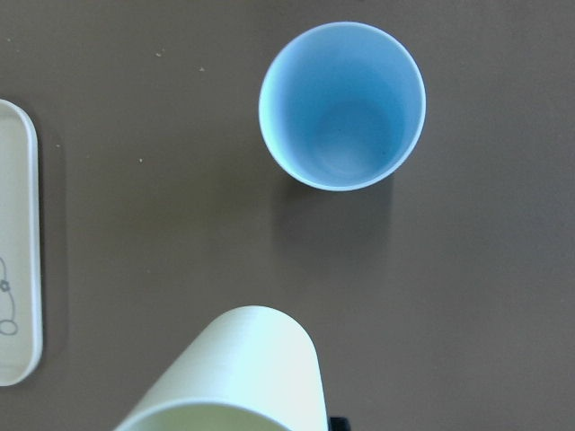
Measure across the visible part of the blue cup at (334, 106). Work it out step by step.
True span ~ 7.6 cm
Edge pixels: (259, 106), (425, 106)
Span in the image = 425 - 259 = 166 px
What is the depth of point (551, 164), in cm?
24.5
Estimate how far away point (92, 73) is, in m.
0.312
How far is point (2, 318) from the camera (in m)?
0.330
